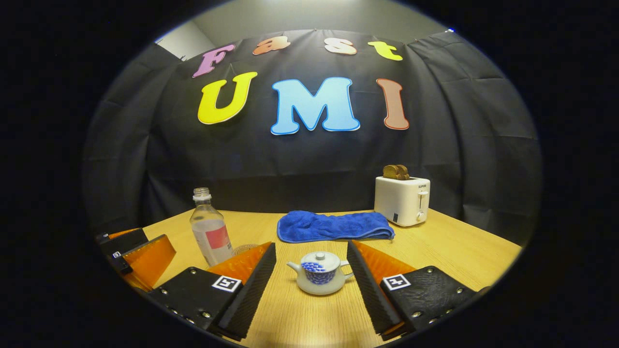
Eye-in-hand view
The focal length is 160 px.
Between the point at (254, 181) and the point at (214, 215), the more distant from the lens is the point at (254, 181).
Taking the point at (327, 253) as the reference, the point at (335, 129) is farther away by 413 millimeters.
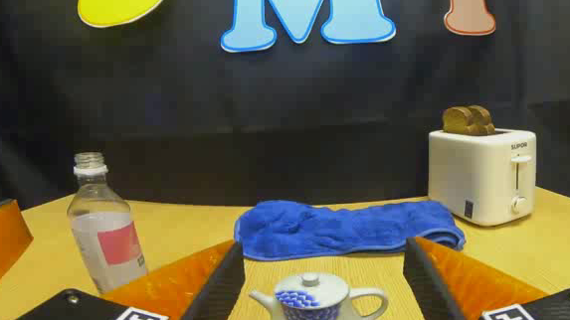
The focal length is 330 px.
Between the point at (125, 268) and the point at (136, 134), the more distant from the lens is the point at (136, 134).
